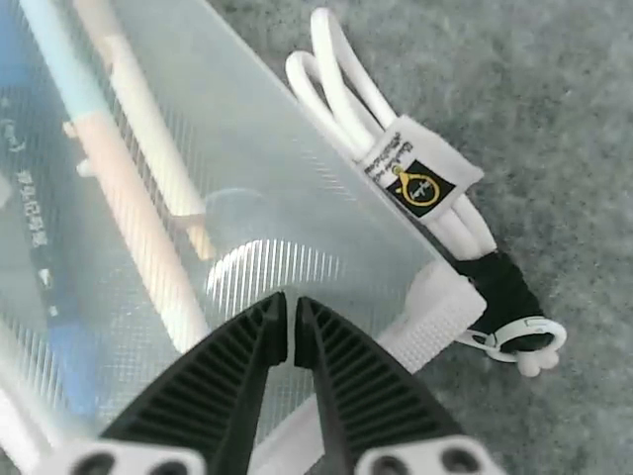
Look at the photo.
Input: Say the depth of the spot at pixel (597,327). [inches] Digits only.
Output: 6
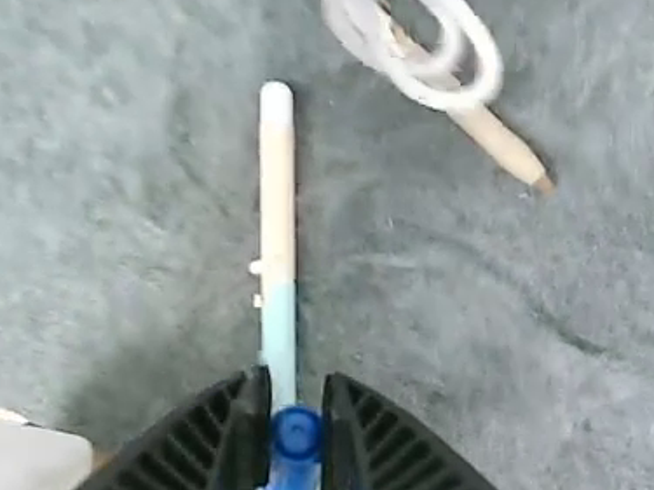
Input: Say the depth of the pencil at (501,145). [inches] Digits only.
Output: 11
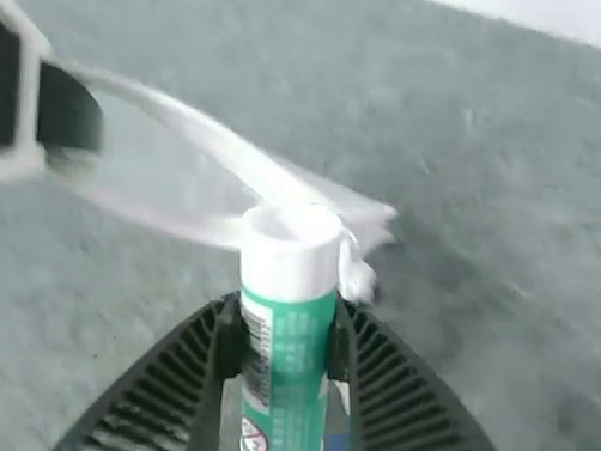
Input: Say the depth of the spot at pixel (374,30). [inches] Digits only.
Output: 19
